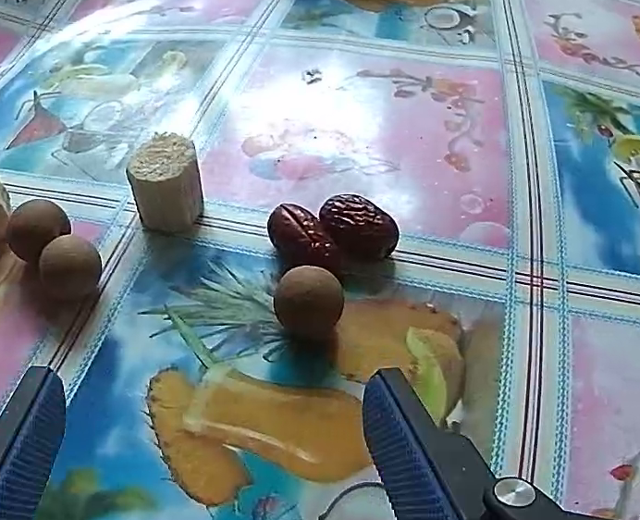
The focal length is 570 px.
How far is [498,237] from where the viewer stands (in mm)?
206

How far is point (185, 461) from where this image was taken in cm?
15.3

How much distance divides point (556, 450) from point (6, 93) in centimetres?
31.7

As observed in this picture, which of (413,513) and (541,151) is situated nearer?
(413,513)

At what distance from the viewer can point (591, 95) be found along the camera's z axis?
10.61 inches

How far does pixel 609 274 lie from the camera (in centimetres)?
19.5

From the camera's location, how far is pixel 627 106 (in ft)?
0.869

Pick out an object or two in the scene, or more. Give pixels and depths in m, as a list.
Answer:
- dates (334,230): 0.192 m
- single brown fruit (308,302): 0.168 m

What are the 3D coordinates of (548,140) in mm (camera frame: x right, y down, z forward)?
(107, -52, 244)

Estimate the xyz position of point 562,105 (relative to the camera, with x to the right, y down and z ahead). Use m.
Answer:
(0.125, -0.074, 0.262)

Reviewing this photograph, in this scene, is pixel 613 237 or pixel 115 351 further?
pixel 613 237

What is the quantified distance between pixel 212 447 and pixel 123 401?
3.2 cm

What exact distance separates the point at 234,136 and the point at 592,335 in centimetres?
16.7

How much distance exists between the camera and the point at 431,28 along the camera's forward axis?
312 mm

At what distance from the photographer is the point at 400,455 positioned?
10.0 centimetres

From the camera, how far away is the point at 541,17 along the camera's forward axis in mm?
328

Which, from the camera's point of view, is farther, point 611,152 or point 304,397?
point 611,152
